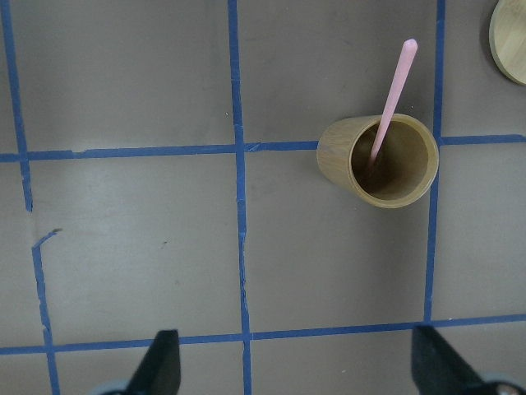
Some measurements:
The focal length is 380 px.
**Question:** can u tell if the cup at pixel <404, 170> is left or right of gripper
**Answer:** right

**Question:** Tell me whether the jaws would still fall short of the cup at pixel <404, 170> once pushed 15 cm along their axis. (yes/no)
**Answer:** yes

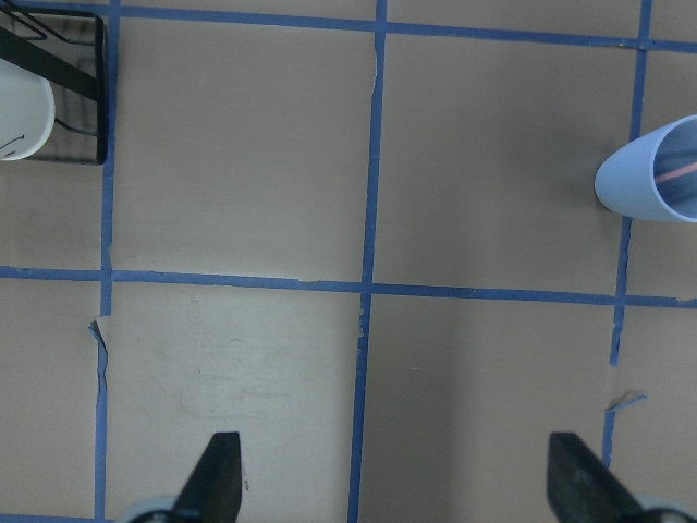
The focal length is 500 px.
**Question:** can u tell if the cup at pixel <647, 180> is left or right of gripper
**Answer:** right

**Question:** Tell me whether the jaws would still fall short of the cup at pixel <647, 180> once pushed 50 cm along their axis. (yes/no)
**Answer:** no

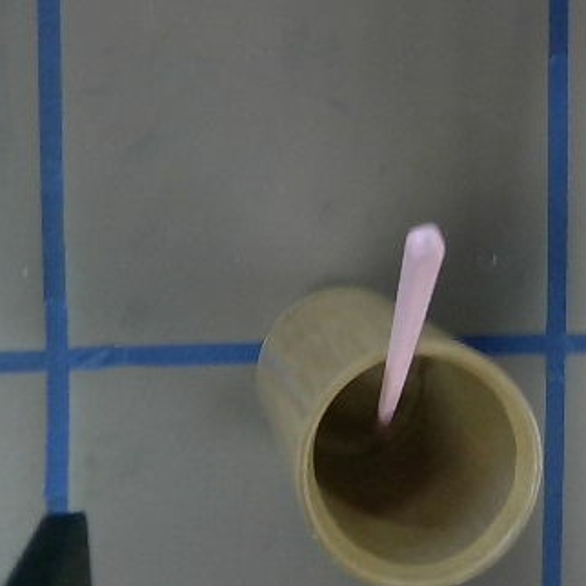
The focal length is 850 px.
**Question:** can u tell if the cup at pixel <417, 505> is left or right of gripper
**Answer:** right

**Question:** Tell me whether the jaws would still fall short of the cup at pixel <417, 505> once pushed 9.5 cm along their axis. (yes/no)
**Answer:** yes

